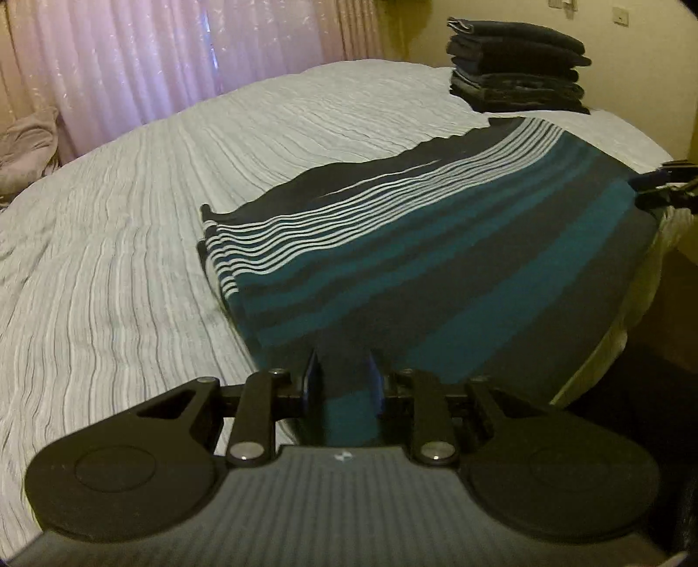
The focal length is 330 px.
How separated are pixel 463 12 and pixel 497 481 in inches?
98.55

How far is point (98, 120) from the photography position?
132.9cm

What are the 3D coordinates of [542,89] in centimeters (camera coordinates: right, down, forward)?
(48.9, -47.5, 59.4)

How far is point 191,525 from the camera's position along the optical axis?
0.040m

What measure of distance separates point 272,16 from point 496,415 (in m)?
2.296

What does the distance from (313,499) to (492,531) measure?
0.107ft

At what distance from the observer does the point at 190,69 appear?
1.485 metres

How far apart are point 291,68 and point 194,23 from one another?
28.66 inches

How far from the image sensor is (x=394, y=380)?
0.350 feet

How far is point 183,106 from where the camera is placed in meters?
1.596

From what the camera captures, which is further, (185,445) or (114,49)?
(114,49)

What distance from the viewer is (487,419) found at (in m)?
0.070

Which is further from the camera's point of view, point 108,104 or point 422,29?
point 422,29

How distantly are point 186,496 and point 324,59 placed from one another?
94.77 inches

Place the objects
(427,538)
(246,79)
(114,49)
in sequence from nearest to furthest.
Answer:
(427,538), (114,49), (246,79)

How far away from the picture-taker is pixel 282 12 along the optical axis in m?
1.539

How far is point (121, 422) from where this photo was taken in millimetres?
62

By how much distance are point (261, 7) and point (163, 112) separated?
2.956 ft

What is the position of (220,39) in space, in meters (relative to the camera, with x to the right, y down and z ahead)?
(-0.742, -1.456, 1.465)

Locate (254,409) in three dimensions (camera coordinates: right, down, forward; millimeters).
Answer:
(-24, 34, 80)

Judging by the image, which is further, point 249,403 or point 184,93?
point 184,93

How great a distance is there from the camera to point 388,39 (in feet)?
6.512

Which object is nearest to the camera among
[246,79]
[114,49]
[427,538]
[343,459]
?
[427,538]
